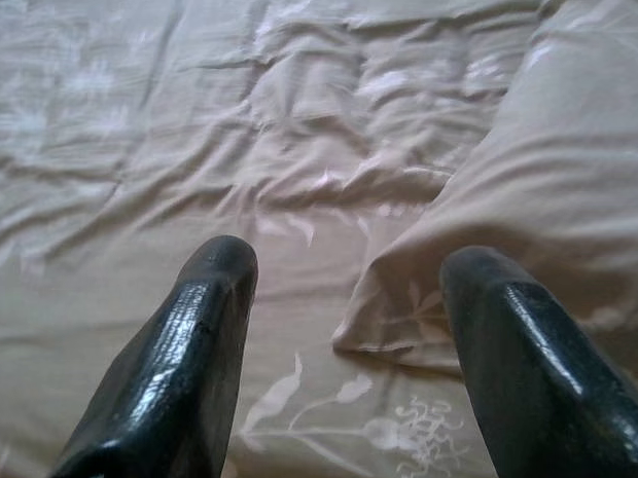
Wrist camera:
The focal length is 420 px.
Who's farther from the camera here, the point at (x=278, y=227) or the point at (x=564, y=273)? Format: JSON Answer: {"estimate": "point at (x=278, y=227)"}
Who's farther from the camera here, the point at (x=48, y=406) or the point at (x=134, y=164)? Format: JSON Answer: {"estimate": "point at (x=134, y=164)"}
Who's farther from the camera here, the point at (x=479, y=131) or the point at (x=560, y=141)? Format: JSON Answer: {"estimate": "point at (x=479, y=131)"}
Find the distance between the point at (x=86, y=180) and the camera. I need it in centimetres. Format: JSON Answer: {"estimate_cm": 48.6}
